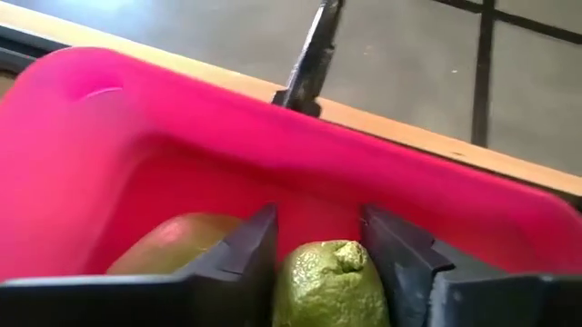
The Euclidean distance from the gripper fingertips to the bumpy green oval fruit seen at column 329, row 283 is 0.04 m.
